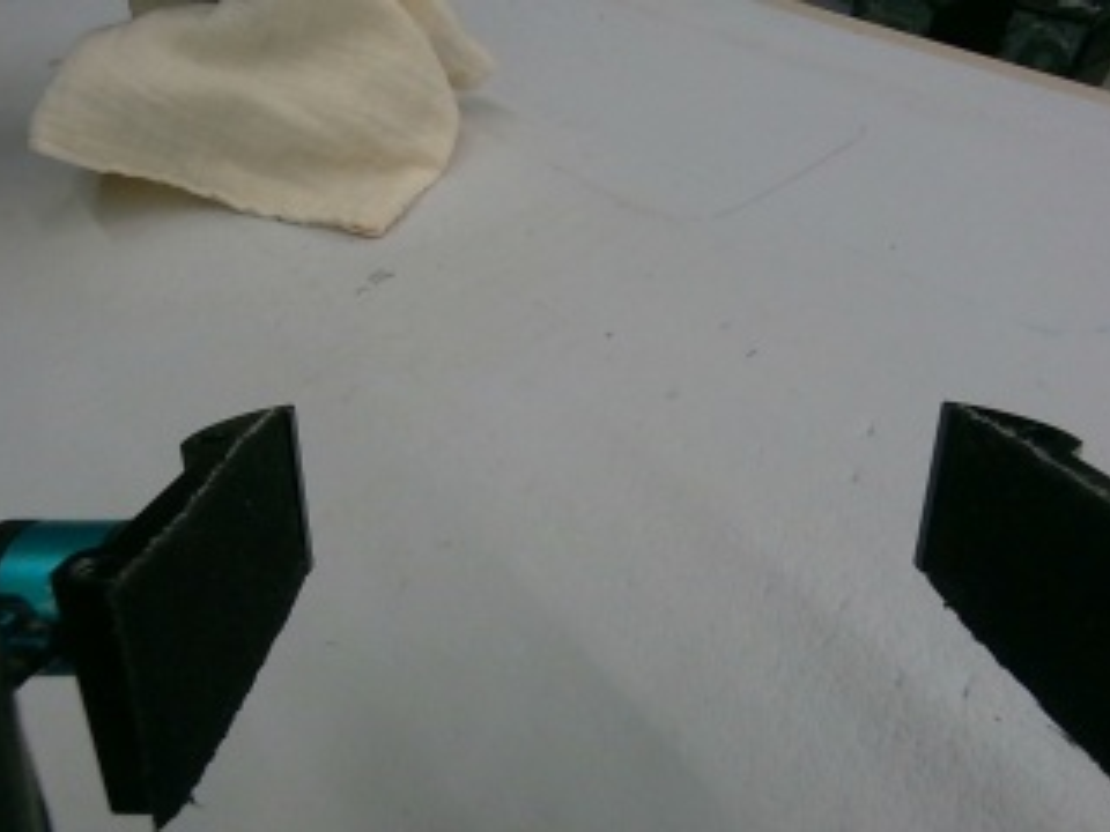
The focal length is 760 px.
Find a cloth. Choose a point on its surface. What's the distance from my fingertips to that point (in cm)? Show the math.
Where the fingertips would meet: at (592, 473), depth: about 11.2 cm
Cloth: at (268, 105), depth: about 28.9 cm
Forward = object depth - fingertip depth = 28.9 - 11.2 = 17.7 cm
Right of the fingertips: about -11.0 cm
Down from the fingertips: about -12.9 cm
Straight-line distance = sqrt(forward^2 + right^2 + down^2) = sqrt(17.7^2 + (-11.0)^2 + (-12.9)^2) = 24.5 cm
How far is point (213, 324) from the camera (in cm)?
24.1
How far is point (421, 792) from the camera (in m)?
0.142
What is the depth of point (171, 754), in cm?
6.8
